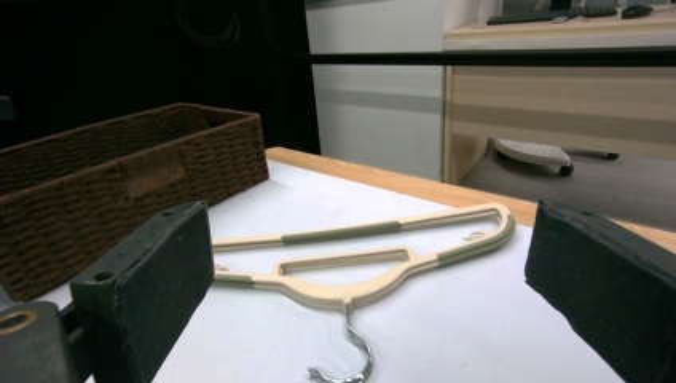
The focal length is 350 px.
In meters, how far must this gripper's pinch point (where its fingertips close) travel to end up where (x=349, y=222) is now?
0.36

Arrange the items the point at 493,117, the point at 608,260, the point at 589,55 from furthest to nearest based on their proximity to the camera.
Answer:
the point at 493,117 → the point at 589,55 → the point at 608,260

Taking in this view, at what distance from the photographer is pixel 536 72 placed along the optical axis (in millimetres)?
1261

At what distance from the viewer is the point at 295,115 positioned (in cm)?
164.9

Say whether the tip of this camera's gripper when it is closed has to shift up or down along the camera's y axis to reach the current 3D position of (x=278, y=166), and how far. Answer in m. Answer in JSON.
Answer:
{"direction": "up", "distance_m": 0.054}

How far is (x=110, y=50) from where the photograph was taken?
1028mm

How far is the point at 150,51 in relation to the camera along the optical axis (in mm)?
1119

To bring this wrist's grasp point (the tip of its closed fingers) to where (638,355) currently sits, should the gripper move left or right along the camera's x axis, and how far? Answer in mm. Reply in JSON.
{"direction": "right", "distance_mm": 48}

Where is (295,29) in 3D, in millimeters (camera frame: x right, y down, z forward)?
(-185, -716, 1532)

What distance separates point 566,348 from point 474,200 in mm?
275

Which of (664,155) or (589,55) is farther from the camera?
(664,155)

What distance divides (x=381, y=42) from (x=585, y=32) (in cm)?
73.8

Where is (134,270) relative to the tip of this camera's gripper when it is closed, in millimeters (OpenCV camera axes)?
(-45, 8, -50)

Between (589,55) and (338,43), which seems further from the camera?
(338,43)

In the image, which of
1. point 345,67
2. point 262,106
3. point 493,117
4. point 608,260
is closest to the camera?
point 608,260

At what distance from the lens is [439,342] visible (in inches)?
11.58

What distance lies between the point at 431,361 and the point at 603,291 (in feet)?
0.79

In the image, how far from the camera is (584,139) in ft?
4.12

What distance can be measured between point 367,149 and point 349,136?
12.1 centimetres

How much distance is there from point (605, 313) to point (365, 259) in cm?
33.2

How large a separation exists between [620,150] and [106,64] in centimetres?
170.8

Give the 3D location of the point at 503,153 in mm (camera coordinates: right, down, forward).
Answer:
(966, -216, 2016)

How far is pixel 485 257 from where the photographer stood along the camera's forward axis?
0.38 meters

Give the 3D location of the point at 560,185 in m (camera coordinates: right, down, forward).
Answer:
(1.068, -0.025, 1.650)

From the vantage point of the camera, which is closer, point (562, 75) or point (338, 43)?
point (562, 75)

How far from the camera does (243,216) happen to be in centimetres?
52.1

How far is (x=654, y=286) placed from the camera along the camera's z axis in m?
0.06
